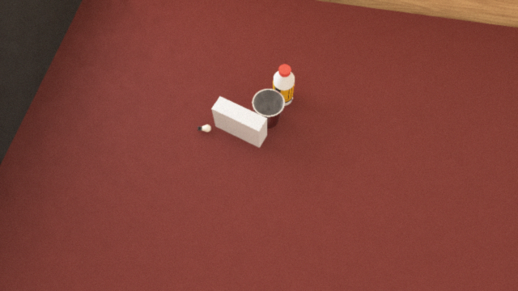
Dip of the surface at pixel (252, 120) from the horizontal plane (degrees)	0
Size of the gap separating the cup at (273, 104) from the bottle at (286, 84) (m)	0.01
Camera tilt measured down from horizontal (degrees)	65
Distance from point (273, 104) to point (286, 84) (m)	0.08
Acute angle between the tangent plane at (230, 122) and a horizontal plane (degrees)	89
